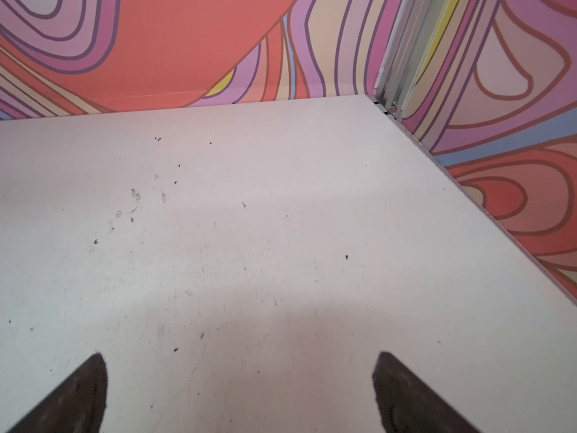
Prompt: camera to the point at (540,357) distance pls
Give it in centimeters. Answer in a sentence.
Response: From the viewpoint of this photo, the point at (540,357) is 19.9 cm away.

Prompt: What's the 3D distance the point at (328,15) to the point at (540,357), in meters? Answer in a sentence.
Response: A straight line from the point at (328,15) to the point at (540,357) would be 0.371 m long.

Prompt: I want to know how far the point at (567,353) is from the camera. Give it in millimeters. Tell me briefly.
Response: The point at (567,353) sits 204 mm from the camera.

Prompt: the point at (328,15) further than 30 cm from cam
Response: Yes.

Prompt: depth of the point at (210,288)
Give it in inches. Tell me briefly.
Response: The point at (210,288) sits 7.5 in from the camera.

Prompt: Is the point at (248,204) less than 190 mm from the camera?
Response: No.

